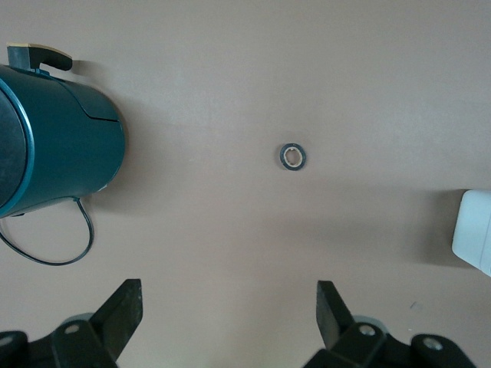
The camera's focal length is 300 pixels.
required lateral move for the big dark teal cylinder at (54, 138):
left
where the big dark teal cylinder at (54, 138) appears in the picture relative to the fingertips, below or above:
above
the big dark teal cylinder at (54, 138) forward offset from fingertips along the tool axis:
25.1 centimetres
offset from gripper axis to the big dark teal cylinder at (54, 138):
left 25.7 centimetres and up 10.8 centimetres
